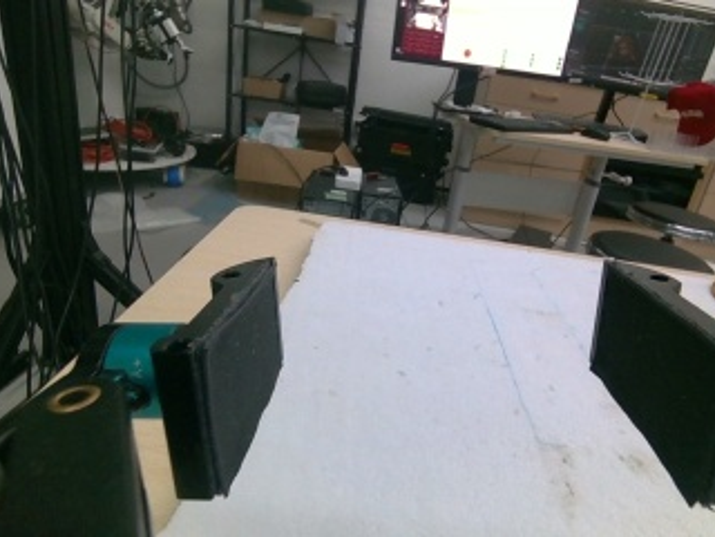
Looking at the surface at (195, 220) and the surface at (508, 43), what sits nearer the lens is the surface at (508, 43).
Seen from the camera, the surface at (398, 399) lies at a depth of 0.23 m.
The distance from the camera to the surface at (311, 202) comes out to 1.52 m.
